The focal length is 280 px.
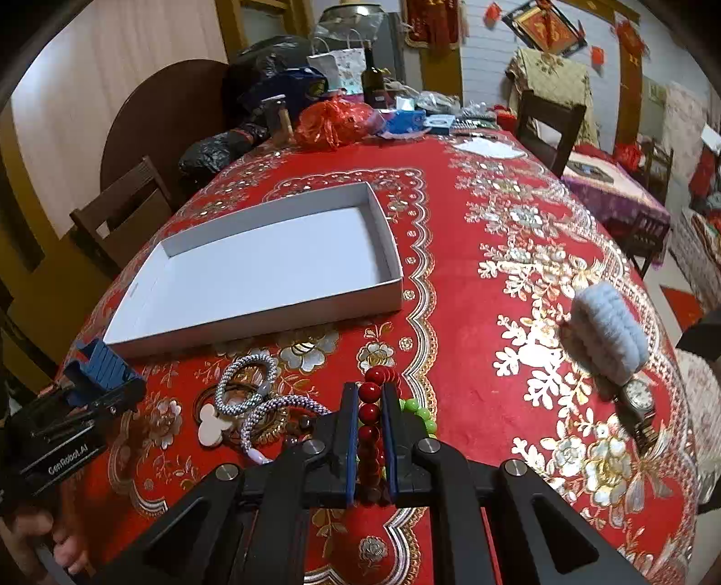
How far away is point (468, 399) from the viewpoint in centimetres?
16.8

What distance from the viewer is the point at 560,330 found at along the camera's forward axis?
0.193 meters

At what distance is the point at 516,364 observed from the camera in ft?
0.590

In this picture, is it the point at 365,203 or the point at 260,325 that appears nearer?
the point at 260,325

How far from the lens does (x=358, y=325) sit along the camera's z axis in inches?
9.01

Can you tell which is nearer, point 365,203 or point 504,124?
point 365,203

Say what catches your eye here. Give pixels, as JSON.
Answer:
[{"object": "watch", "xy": [638, 398]}]

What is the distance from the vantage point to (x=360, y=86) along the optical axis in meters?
0.891

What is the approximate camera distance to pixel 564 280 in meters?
0.234

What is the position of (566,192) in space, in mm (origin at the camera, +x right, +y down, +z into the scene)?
(364, -189, 379)

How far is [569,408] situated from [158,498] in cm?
31.8

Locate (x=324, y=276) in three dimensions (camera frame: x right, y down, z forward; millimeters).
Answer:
(-36, -16, 278)

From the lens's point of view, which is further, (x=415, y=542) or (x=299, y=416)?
(x=299, y=416)

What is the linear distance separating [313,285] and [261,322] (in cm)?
7.0

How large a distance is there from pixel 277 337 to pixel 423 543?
193 mm

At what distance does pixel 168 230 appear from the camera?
19.12 inches

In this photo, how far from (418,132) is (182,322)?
2.189 feet

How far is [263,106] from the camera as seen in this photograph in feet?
2.217
